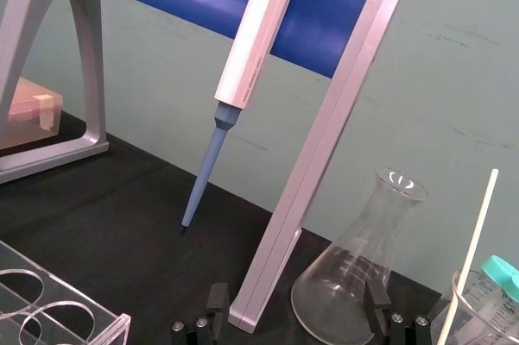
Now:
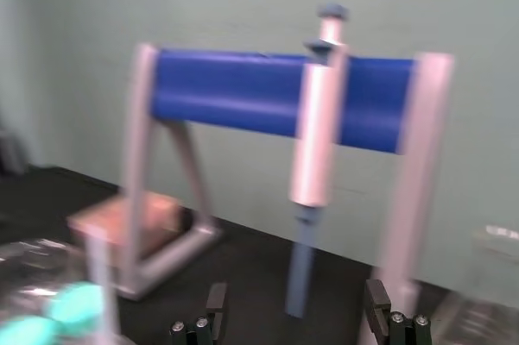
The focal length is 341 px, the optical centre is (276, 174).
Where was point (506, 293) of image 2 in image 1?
[388, 231]
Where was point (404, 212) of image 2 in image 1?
[322, 136]
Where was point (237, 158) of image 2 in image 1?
[141, 83]
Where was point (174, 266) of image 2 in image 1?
[42, 166]
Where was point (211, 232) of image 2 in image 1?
[94, 140]
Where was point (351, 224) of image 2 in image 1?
[246, 178]
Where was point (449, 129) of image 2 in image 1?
[358, 106]
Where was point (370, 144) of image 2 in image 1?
[305, 63]
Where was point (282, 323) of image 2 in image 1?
[163, 243]
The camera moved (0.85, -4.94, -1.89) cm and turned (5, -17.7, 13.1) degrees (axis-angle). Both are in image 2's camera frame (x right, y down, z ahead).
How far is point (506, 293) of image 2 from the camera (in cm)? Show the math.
Match in image 1: (388, 231)
Lens distortion: small
Without the rotation = (388, 231) rotated by (-5, 17.7, -13.1) degrees = (542, 229)
Shift in y = 229 - 293 = -64 px
Pixels from centre = 229 - 174 = 55 px
Depth = (focal length × move down - pixels from centre × move ahead) / shift = (341 × (-4.94) - 55 × (-1.89)) / (-64) = (-1684.54 - (-103.95)) / (-64) = -1580.59 / (-64) = 24.7 cm
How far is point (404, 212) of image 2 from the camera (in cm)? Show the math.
Match in image 1: (322, 136)
Lens distortion: small
Without the rotation = (322, 136) rotated by (-5, 17.7, -13.1) degrees = (428, 141)
Shift in y = 141 - 212 = -71 px
Pixels from centre = 141 - 174 = -33 px
Depth = (focal length × move down - pixels from centre × move ahead) / shift = (341 × (-4.94) - (-33) × (-1.89)) / (-71) = (-1684.54 - 62.37) / (-71) = -1746.91 / (-71) = 24.6 cm
